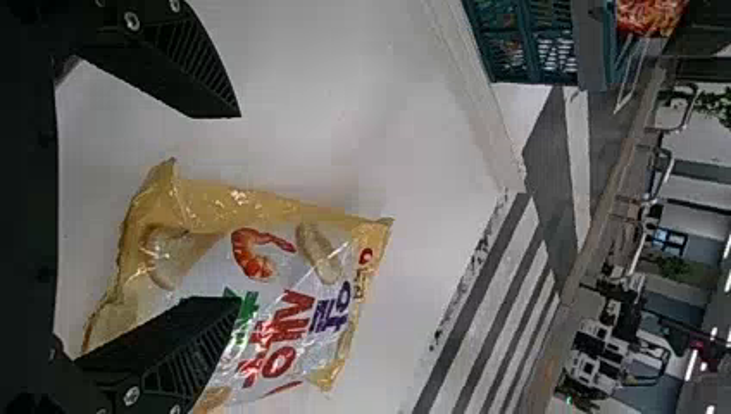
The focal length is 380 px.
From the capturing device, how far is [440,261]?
587 mm

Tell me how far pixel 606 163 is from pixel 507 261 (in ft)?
11.571

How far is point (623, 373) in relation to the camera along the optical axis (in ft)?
26.966

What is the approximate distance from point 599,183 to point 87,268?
6602 mm

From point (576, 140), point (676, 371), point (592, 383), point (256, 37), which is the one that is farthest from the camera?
point (676, 371)

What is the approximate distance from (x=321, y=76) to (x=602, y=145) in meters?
5.801

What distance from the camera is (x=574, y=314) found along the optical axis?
6126mm

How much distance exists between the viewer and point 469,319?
9.794 ft

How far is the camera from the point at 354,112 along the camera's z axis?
0.369 m

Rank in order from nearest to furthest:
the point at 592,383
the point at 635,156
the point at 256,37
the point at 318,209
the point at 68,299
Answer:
the point at 68,299, the point at 256,37, the point at 318,209, the point at 635,156, the point at 592,383

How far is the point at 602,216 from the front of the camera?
614.0cm

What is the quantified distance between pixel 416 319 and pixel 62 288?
0.453 metres

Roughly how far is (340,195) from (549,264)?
4.768 m

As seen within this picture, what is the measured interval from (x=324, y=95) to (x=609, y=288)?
757.9cm

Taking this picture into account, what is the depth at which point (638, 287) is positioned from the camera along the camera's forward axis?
26.339ft

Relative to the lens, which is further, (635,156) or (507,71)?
(635,156)

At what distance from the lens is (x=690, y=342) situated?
5.014 metres

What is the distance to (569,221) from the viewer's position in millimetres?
4832

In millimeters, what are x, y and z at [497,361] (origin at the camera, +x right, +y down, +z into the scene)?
(1339, 1660, 3964)

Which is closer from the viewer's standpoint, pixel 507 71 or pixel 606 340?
pixel 507 71

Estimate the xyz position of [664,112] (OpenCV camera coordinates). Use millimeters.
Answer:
(5789, -1826, 7327)

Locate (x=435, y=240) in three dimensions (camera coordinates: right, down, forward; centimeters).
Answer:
(9.5, 5.2, 55.6)

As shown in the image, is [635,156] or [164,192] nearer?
[164,192]
